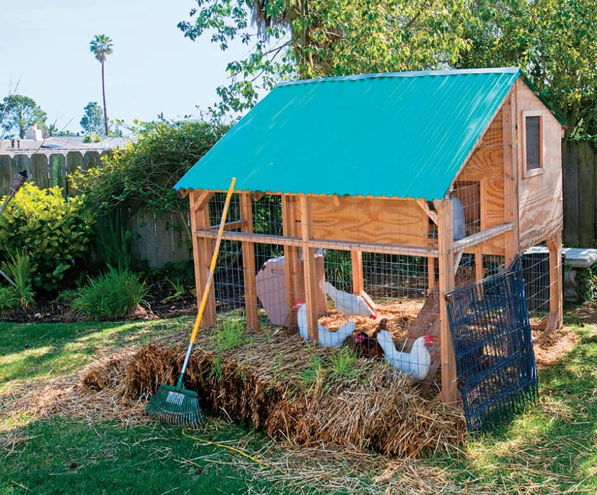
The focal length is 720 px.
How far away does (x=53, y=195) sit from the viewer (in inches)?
389

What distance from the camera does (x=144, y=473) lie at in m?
4.66

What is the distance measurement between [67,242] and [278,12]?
395cm

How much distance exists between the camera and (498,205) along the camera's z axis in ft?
20.6

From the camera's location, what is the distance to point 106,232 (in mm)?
9852

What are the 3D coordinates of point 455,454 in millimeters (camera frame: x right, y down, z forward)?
(1033, 1366, 4750)

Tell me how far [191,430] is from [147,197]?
5125 mm

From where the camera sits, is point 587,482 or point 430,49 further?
point 430,49

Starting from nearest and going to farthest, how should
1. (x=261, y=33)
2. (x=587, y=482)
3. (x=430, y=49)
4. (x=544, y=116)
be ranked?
(x=587, y=482) < (x=544, y=116) < (x=430, y=49) < (x=261, y=33)

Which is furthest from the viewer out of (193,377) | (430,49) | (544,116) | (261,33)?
(261,33)

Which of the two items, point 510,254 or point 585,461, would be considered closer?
point 585,461

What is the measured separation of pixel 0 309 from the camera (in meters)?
8.80

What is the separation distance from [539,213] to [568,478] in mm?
2924

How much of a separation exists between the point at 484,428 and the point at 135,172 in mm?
6245

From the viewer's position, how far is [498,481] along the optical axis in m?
4.41

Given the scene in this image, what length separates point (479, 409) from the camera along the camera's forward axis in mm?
5012

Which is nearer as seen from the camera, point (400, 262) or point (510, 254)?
point (510, 254)

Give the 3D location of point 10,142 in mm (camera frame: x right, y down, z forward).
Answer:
(-13821, -5031, 34562)

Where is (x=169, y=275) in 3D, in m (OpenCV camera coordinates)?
(-1.81, 0.39, 10.10)

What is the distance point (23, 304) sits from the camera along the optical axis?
889 centimetres

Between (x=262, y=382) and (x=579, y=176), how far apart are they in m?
6.27

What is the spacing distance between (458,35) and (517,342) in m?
5.86

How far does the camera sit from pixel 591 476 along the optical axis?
14.5 feet
